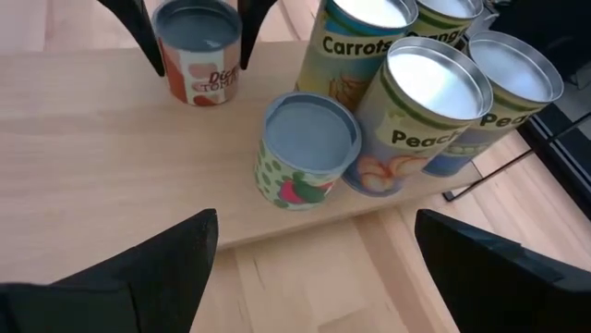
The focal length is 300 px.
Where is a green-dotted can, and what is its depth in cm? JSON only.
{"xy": [306, 154], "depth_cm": 18.4}
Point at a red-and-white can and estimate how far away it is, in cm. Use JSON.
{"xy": [196, 51], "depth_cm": 20.3}
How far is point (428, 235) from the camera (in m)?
0.10
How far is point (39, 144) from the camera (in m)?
0.21
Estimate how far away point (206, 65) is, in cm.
21.3
